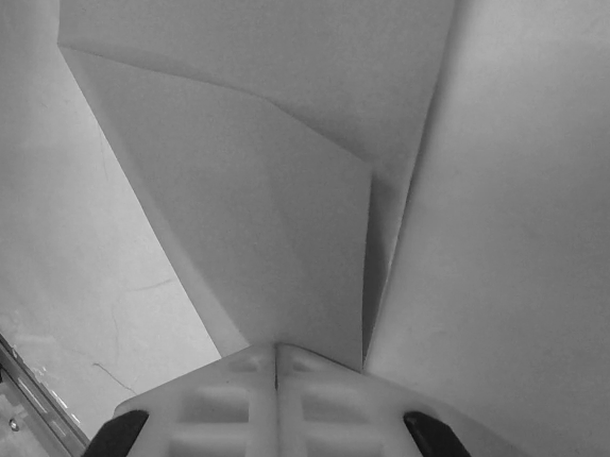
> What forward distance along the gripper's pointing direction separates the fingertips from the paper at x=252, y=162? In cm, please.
0.7
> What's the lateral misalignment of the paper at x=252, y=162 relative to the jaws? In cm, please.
left 0.5
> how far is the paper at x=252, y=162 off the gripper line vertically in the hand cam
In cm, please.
up 4.5
